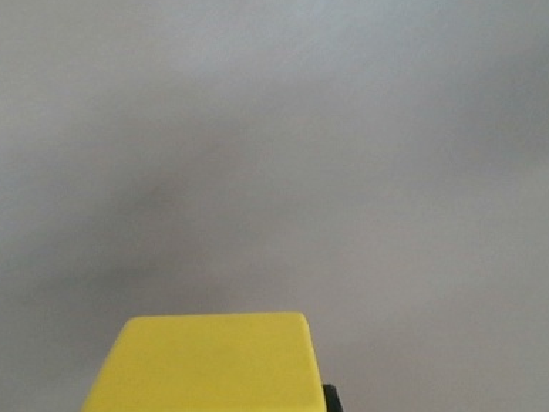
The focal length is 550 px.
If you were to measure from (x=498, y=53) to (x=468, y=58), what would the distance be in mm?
18

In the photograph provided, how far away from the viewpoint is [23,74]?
0.315m

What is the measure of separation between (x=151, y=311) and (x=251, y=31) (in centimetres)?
18.6

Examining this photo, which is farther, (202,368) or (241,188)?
(241,188)

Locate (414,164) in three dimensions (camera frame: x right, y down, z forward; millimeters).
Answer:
(85, -26, 341)

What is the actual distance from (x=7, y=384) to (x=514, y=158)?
0.362 metres

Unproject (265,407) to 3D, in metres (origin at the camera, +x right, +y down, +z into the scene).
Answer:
(-0.002, 0.039, 0.105)

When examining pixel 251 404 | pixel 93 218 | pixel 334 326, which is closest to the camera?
pixel 251 404

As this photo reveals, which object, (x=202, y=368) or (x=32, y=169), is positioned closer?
(x=202, y=368)

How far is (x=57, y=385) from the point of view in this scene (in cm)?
36.7

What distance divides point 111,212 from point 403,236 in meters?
0.184

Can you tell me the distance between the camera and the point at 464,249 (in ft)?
1.169

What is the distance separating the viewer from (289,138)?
33.3 centimetres

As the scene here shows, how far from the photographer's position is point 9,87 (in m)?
0.316

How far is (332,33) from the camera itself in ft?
1.046

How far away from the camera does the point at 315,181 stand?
13.38 inches

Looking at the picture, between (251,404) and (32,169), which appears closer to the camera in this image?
(251,404)

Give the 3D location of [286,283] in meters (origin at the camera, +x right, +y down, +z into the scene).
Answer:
(0.008, 0.050, 0.356)

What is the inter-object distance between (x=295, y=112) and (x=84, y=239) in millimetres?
153

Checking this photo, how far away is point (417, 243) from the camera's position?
35.4 cm

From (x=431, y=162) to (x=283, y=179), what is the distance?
0.091m

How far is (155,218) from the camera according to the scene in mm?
341

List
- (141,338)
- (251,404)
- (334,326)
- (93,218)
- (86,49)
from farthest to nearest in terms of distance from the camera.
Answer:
(334,326), (93,218), (86,49), (141,338), (251,404)
